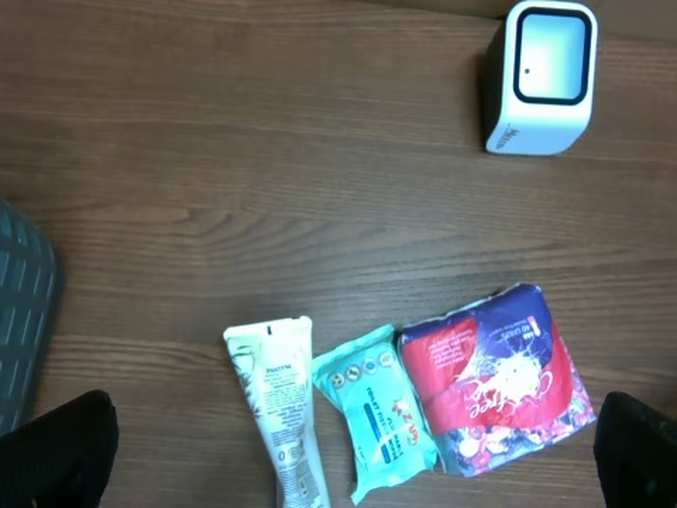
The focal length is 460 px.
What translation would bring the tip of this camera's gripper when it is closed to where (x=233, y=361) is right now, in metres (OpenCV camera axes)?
(-0.086, 0.053, 0.276)

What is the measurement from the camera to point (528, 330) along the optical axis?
0.373 m

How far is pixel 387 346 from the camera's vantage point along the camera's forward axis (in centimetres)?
39.6

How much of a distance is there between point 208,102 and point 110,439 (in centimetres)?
42.0

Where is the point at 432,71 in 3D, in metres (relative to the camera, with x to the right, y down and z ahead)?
(0.101, -0.196, 0.488)

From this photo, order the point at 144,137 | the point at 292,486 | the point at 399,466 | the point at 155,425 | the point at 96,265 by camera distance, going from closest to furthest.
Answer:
the point at 292,486, the point at 399,466, the point at 155,425, the point at 96,265, the point at 144,137

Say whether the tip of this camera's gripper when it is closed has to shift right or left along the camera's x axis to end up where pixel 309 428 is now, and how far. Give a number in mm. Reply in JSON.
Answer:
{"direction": "left", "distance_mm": 25}

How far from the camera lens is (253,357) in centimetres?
37.3

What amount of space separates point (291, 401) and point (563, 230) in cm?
31.6

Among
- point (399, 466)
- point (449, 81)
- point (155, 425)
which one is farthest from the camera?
point (449, 81)

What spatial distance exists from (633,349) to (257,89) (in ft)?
1.494

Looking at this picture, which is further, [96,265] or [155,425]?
[96,265]

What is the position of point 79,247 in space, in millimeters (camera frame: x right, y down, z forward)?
(-235, -6, 420)

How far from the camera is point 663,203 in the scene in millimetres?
475

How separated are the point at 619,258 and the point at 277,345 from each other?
1.159ft

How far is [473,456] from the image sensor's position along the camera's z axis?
0.351 m

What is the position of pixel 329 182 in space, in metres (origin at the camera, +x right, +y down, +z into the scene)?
(-0.009, -0.070, 0.452)

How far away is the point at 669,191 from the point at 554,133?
161 mm

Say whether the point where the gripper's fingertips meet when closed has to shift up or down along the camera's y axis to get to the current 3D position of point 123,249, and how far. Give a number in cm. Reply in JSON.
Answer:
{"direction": "up", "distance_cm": 3.8}

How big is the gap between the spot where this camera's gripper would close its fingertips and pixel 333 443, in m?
0.331

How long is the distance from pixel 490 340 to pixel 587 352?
0.138m

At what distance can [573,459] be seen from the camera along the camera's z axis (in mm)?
411

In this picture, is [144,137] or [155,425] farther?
[144,137]

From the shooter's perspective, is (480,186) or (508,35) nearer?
(508,35)

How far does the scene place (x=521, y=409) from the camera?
357 mm

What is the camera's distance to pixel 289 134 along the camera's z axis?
46.0 cm

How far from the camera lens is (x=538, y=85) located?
414mm
